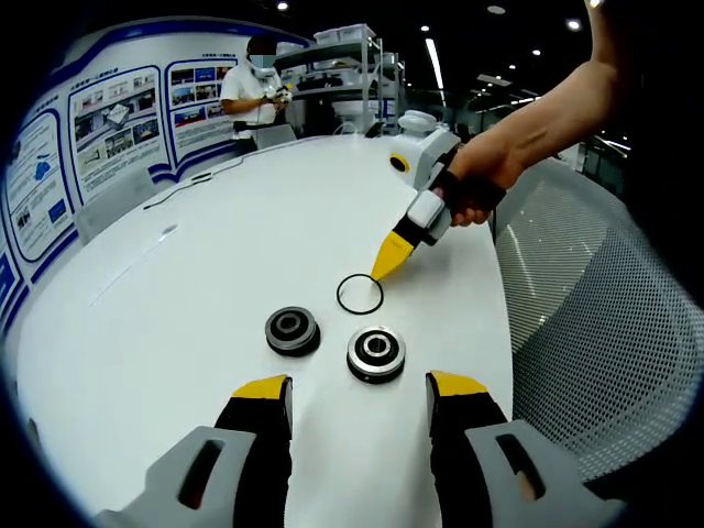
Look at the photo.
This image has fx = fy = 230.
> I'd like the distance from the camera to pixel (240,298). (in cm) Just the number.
22.4
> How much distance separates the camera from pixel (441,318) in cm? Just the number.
20.0
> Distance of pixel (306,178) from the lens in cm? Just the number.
55.7
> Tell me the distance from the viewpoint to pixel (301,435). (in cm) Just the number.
12.3
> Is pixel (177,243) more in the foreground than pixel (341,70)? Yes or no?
yes
